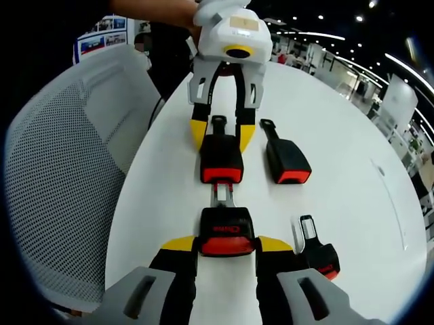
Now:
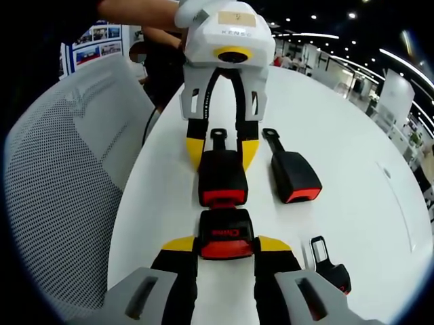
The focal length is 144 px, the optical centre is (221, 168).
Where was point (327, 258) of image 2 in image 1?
[315, 236]
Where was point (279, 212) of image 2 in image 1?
[271, 191]
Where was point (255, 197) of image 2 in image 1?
[249, 177]
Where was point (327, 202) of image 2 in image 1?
[317, 187]
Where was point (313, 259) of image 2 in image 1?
[302, 236]
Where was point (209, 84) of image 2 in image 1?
[215, 75]
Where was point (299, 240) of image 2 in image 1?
[289, 218]
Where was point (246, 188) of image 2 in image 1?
[242, 168]
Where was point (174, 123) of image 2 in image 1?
[178, 110]
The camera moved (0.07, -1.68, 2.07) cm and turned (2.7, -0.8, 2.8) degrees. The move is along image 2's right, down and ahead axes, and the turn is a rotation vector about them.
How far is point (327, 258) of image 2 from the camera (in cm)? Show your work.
In image 1: (315, 236)
Lens distortion: too large to triangulate
Depth by eye ≈ 9.9 cm
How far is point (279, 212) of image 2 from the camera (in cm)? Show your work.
In image 1: (271, 191)
Lens distortion: too large to triangulate
Depth by eye ≈ 15.5 cm
